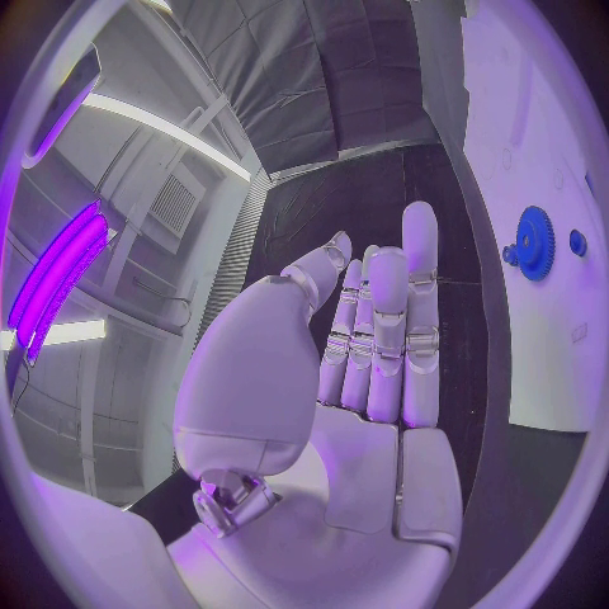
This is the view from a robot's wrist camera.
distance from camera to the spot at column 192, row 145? The spot at column 192, row 145 sits about 1011 millimetres away.
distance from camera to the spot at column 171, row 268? The spot at column 171, row 268 sits about 1511 millimetres away.
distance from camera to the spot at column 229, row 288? The spot at column 229, row 288 sits about 1333 millimetres away.
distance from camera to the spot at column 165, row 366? The spot at column 165, row 366 sits about 1256 millimetres away.
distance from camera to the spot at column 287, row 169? The spot at column 287, row 169 sits about 1390 millimetres away.
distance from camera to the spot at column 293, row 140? The spot at column 293, row 140 sits about 1068 millimetres away.
